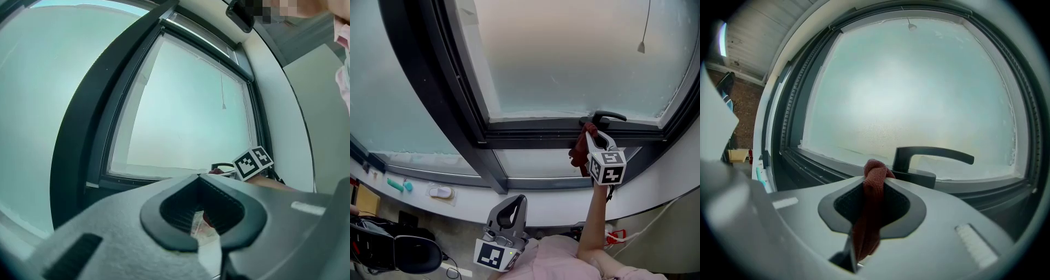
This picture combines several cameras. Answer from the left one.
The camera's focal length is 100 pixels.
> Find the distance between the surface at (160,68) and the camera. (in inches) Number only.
17.3
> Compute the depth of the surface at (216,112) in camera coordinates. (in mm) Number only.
530
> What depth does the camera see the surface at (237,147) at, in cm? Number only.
55.2
